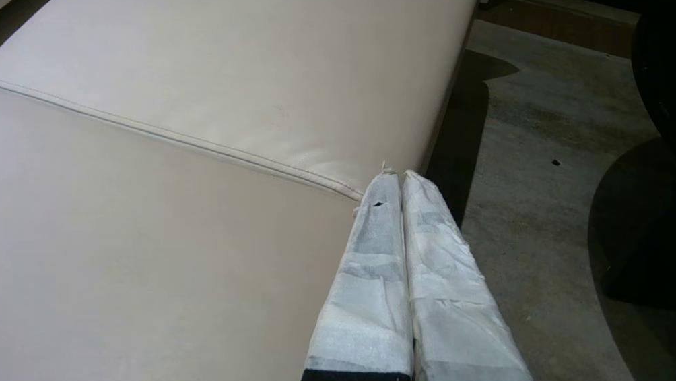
- If I drew a straight line from the beige sofa seat at pixel <161, 228> to pixel <145, 313>, how long would it be?
- 7.3 centimeters
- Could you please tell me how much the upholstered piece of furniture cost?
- I'm sorry, but I can't tell its price from the photo.
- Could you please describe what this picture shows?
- The picture shows two gripper fingers wrapped in whitish material in front of a smooth beige padded seat with a stitched seam, with a greyish floor and dark shapes to the right.
- How far into the scene is pixel <145, 313>, counting from the camera?
- 30.5 centimeters
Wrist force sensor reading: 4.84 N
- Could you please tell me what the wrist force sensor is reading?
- The wrist force sensor is reading 4.84 N.
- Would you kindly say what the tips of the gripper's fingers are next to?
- The fingertips are next to the edge of the beige padded seat, near the end of its seam.
